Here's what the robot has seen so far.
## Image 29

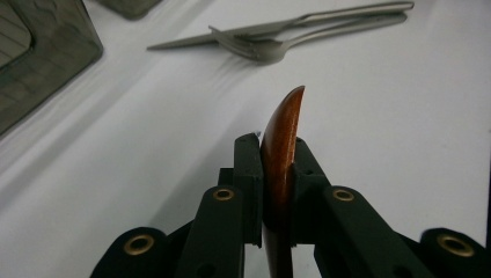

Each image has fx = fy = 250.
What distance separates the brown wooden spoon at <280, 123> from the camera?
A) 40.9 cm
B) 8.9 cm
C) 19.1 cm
B
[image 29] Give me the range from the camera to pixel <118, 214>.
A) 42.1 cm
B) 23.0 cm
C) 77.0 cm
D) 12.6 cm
D
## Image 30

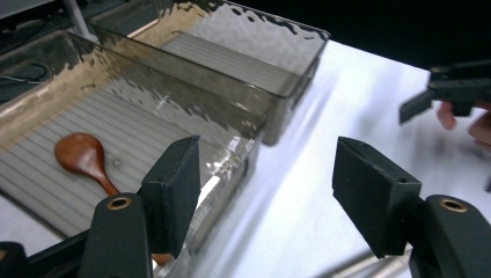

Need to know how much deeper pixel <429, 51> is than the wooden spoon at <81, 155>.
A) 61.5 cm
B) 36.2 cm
B
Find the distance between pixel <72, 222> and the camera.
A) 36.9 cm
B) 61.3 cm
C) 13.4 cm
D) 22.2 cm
D
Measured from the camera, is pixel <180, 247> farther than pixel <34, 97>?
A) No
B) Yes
A
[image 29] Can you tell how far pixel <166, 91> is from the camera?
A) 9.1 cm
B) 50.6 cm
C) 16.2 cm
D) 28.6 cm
C
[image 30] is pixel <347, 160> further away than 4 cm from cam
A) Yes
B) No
A
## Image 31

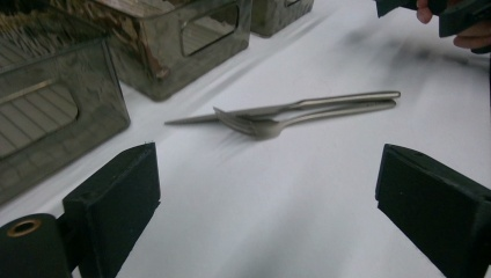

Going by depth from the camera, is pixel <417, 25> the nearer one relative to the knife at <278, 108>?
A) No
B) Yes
A
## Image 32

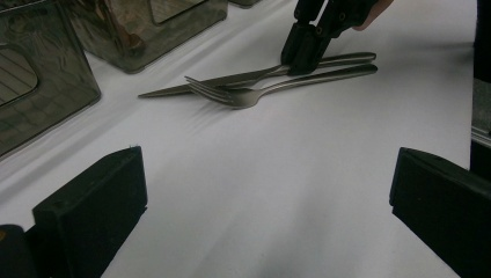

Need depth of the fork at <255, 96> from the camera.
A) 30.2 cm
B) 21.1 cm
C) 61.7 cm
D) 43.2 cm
B
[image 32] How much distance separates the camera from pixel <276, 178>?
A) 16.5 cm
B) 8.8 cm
A
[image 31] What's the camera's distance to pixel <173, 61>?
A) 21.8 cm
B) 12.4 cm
A
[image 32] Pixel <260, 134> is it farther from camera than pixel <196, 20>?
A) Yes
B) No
B
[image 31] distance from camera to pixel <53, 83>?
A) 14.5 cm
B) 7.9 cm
A
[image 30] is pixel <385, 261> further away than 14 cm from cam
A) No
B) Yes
B
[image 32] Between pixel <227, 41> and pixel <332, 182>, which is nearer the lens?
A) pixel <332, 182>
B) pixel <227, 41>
A
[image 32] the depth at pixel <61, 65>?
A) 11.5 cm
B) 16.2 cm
B
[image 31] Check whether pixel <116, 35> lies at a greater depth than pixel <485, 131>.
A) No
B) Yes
A
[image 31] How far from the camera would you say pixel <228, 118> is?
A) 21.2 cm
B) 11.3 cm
A
